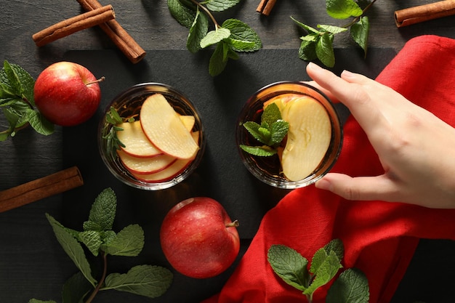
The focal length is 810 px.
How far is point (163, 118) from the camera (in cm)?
66.5
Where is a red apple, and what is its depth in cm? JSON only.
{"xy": [199, 237], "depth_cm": 66.0}
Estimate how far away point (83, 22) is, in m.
0.684
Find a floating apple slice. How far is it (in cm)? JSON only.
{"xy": [304, 137], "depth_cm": 65.9}
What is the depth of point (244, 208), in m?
0.696
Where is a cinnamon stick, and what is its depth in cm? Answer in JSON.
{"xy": [74, 25], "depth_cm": 68.7}
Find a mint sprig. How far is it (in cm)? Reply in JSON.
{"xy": [267, 132], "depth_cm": 65.6}
